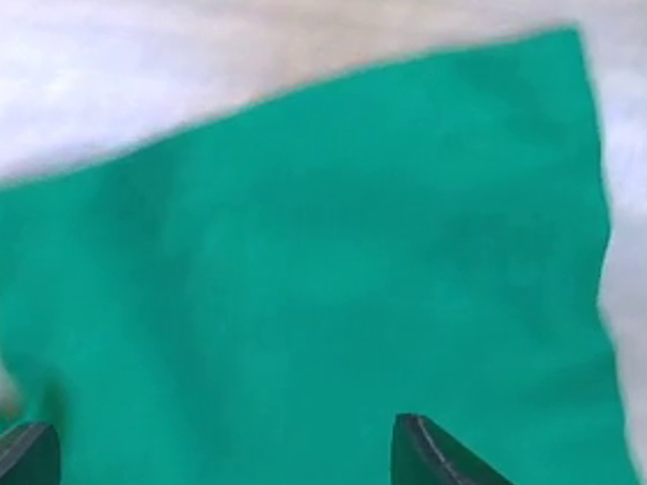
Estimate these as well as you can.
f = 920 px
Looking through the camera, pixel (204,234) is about 24.0 cm away.
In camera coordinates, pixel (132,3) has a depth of 23.9 cm.
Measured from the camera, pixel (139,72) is 24.1 cm away.
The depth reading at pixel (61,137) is 24.3 cm.
